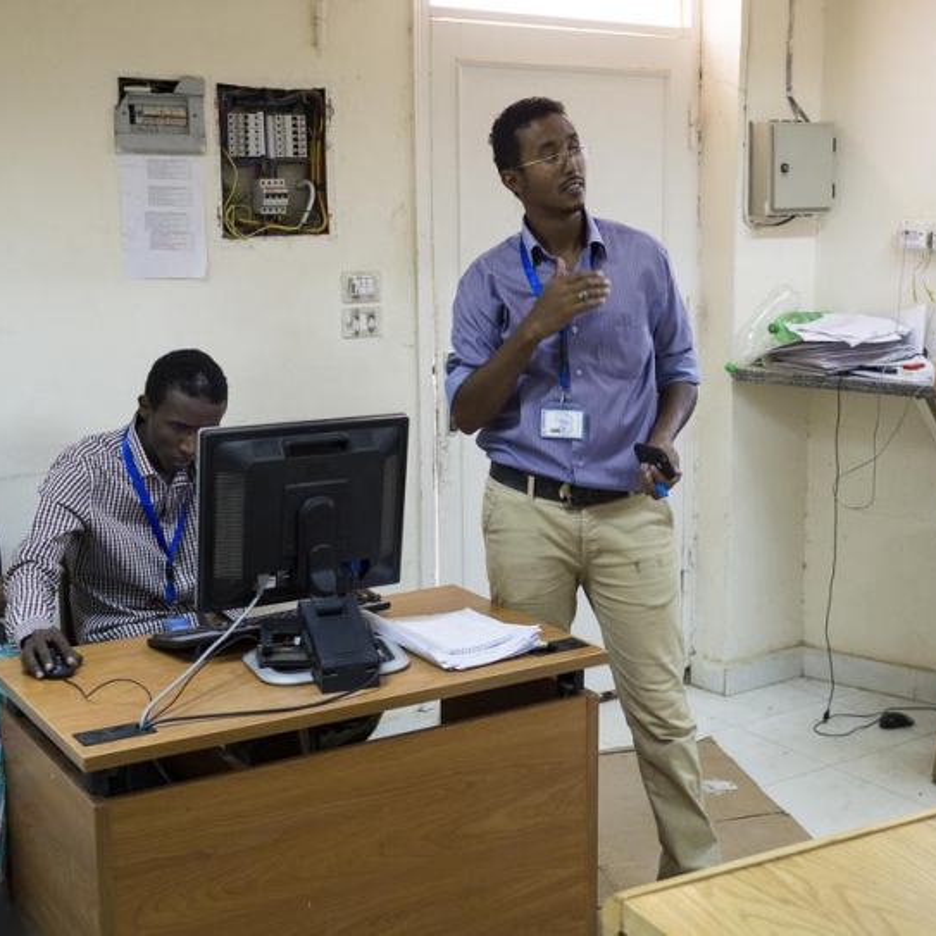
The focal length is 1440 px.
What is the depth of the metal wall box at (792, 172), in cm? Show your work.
Opposite edges: (770, 119), (770, 224)
Actual size ≈ 31.3 cm
Size in pixels = 224 - 119 = 105 px
Distance from the camera = focal length × actual size / size in pixels = 1440 × 31.3 / 105 = 429.3 cm
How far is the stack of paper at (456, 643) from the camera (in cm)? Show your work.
Opposite edges: (386, 641), (541, 629)
Actual size ≈ 27.6 cm
Size in pixels = √((541 - 386)² + (641 - 629)²) = 155 px
Distance from the camera = focal length × actual size / size in pixels = 1440 × 27.6 / 155 = 256.4 cm
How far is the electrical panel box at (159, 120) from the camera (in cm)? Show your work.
Opposite edges: (113, 116), (205, 116)
Actual size ≈ 22.3 cm
Size in pixels = 205 - 113 = 92 px
Distance from the camera = focal length × actual size / size in pixels = 1440 × 22.3 / 92 = 349.0 cm
